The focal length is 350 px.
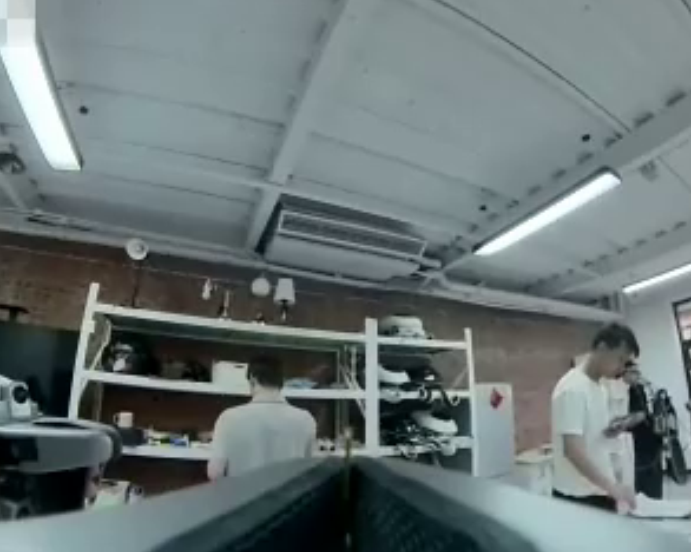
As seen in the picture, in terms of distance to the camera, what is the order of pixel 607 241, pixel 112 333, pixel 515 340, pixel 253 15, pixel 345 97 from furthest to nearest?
pixel 515 340 → pixel 607 241 → pixel 112 333 → pixel 345 97 → pixel 253 15

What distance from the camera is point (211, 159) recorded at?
2272 mm

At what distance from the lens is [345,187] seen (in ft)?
8.450

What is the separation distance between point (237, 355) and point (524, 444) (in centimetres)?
326.5

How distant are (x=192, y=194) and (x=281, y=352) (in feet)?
4.845

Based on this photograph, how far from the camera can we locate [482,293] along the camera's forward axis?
11.648 ft

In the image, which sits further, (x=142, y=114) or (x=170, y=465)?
(x=170, y=465)

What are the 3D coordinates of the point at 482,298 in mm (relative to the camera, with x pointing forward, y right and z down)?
(3630, 1453, 235)

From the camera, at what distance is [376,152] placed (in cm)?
221.4

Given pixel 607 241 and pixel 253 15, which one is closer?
pixel 253 15

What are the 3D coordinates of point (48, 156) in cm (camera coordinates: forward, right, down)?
(156.5, -161.2, -65.4)

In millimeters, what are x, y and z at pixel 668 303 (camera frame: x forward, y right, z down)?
(4102, 4699, 372)

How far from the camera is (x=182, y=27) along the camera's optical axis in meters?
1.374

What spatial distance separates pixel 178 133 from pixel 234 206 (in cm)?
86.7

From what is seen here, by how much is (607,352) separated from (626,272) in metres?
2.817

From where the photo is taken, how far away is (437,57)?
154.8 centimetres

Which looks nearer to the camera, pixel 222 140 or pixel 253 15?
pixel 253 15

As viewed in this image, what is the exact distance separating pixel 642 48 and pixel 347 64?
59.36 inches

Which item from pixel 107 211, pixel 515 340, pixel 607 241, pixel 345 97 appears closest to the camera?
pixel 345 97

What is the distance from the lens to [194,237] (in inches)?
122.88

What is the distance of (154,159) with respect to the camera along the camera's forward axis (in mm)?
2169

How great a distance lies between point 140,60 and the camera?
1.509 m

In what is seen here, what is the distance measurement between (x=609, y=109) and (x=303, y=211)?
2.120 meters
